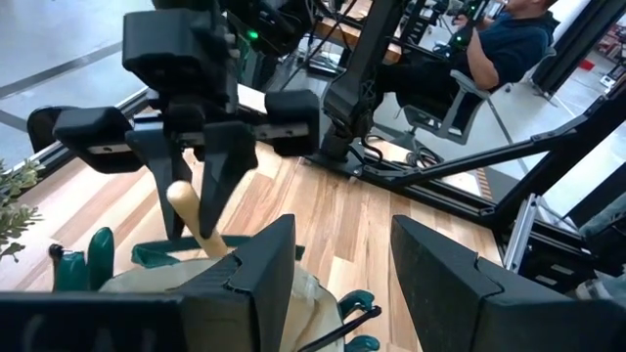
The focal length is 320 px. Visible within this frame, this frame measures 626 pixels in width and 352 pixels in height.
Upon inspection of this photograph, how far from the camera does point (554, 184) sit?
1.900 feet

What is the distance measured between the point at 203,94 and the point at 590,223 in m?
0.831

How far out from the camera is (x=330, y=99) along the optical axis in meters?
0.558

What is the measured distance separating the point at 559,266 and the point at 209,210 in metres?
0.751

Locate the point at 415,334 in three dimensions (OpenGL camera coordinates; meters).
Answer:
(0.135, -0.211, -0.424)

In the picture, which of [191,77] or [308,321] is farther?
[308,321]

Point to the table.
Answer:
[421,217]

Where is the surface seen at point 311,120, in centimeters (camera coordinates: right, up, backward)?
(-0.3, 4.3, -23.8)

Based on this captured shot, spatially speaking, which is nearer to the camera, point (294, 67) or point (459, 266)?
point (459, 266)

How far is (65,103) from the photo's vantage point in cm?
169.8

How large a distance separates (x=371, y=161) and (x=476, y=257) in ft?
1.969

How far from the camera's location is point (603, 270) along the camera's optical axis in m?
0.650

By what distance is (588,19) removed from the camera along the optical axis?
344.0cm

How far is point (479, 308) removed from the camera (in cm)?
5.8

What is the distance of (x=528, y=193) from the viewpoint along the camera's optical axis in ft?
1.958

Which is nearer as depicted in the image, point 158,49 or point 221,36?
point 158,49

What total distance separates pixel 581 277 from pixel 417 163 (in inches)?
16.28

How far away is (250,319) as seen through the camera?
0.194 feet
